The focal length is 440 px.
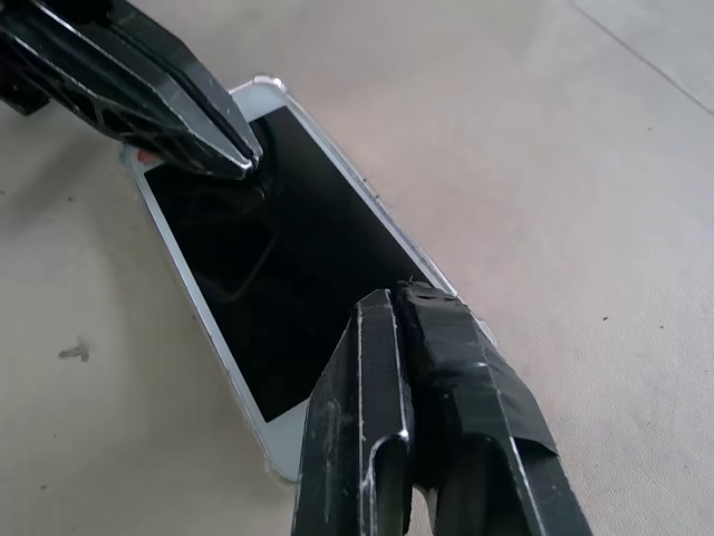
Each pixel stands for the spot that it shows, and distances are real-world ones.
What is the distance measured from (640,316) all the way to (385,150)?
81 millimetres

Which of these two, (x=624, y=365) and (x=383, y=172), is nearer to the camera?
(x=624, y=365)

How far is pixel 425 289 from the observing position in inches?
3.45

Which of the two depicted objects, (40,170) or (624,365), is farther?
(40,170)

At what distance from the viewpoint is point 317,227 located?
11.6 cm

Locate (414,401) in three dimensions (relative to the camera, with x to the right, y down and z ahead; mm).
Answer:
(9, 19, 63)

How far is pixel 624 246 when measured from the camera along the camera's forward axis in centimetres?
11.5

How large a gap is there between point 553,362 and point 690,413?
1.21 inches

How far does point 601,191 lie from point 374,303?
8.4 centimetres

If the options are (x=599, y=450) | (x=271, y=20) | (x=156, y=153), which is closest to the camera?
(x=599, y=450)

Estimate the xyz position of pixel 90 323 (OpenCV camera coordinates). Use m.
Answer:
(-0.069, 0.015, 0.115)

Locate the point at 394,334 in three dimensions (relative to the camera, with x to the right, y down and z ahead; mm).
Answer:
(7, 11, 71)

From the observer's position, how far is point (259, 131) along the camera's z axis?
0.131m

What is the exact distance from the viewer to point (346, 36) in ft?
0.506

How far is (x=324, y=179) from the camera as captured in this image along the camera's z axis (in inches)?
4.85

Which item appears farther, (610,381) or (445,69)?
(445,69)

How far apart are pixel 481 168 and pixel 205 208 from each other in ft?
0.259

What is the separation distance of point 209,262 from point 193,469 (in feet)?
0.160

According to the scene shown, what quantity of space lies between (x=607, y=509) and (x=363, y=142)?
109mm

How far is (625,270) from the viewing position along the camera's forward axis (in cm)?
11.2

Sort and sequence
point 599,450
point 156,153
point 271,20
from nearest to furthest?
point 599,450
point 156,153
point 271,20

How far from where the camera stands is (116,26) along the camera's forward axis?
106 mm

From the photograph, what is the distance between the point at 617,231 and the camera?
0.117 metres
